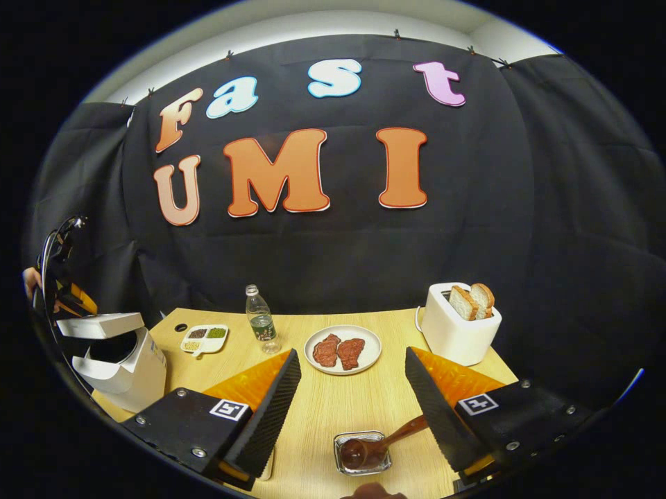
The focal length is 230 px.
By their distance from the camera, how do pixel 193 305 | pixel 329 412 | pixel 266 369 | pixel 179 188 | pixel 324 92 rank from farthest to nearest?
pixel 193 305 > pixel 179 188 > pixel 324 92 > pixel 329 412 > pixel 266 369

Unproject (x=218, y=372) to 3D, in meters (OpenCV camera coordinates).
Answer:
(-0.315, 0.371, 0.457)

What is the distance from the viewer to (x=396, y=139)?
621mm

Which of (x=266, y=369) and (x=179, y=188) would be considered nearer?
(x=266, y=369)

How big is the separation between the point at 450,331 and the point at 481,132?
0.76m

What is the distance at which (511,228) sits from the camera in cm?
64.9

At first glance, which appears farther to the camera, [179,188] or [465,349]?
[179,188]

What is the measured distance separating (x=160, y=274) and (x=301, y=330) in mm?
869

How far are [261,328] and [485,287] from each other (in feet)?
1.79

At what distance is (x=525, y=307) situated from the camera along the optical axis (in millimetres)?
601

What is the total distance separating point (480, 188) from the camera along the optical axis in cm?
63.2

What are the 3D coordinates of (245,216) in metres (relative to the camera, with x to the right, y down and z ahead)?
(-0.318, -0.135, 0.755)

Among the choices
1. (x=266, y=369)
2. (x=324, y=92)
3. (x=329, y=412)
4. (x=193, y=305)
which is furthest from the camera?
(x=193, y=305)

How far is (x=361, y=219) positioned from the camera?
719 mm

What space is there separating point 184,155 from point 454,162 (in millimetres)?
1027

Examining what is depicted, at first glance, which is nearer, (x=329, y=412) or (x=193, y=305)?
(x=329, y=412)

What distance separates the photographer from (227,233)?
30.90 inches

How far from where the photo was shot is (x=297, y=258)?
2.581ft

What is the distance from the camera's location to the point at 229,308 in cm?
91.0

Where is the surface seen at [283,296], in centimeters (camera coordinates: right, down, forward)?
(-19.8, 21.2, 85.0)

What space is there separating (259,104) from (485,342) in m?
1.04

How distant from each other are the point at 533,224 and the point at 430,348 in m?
0.69

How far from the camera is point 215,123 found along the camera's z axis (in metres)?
0.64
